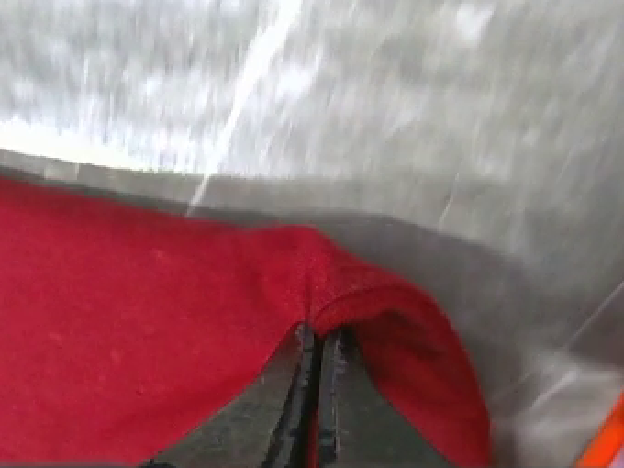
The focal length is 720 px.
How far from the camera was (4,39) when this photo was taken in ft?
0.584

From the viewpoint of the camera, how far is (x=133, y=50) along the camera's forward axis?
0.556 ft

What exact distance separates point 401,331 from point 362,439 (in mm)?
72

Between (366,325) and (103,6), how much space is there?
0.094 m

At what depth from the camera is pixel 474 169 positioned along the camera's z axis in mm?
156

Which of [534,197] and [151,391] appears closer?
[534,197]

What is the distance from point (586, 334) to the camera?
0.527ft

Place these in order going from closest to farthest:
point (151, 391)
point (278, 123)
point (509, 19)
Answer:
point (509, 19)
point (278, 123)
point (151, 391)

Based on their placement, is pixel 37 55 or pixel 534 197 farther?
pixel 37 55

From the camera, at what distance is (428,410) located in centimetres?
16.1

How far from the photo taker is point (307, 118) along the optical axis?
162 mm

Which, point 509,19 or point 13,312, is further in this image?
point 13,312

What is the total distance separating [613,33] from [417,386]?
8.4cm

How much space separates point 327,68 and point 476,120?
34mm

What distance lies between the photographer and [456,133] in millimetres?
154

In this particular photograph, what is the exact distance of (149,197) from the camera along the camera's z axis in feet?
0.595

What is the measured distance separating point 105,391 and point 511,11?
0.464 feet

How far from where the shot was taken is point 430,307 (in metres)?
0.156

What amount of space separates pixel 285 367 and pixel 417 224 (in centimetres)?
6.1

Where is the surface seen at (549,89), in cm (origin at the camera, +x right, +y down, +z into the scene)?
(4.9, -3.0, 14.6)

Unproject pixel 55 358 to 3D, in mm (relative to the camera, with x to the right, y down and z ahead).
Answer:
(-70, 34, 200)

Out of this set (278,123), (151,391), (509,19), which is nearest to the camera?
(509,19)

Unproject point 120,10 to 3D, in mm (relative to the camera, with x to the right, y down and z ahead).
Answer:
(-43, -51, 167)
